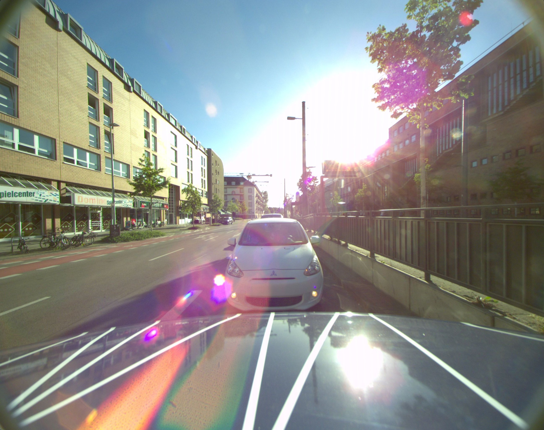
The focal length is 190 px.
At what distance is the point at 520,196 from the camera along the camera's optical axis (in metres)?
18.4

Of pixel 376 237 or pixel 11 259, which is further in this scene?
pixel 11 259

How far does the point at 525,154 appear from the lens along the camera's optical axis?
66.8ft

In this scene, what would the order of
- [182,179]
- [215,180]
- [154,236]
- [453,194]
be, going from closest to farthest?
[154,236] < [453,194] < [182,179] < [215,180]

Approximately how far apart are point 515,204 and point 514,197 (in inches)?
149

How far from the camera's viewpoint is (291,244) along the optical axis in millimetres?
4758

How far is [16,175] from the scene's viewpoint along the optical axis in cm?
1301

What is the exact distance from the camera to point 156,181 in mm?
18193

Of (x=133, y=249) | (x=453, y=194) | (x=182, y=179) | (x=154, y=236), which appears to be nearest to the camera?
(x=133, y=249)

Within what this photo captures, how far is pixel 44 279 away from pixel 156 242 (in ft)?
29.0

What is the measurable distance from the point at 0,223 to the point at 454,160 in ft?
176

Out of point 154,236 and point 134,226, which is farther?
point 134,226

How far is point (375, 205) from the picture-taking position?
4855 cm

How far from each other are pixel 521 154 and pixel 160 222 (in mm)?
46965

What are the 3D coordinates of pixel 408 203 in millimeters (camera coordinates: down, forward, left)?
(-2687, 38252, -27217)

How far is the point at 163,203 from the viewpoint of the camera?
28.9m

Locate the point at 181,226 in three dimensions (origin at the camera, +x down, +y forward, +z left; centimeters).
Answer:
(155, 3124, 1491)

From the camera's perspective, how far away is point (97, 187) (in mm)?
18968

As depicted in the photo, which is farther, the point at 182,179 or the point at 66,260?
the point at 182,179

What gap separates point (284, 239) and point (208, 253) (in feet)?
18.2

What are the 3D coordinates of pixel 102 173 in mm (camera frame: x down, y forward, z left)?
(-4461, 19491, 17360)

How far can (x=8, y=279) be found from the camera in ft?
19.1

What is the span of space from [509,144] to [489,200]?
21.3ft
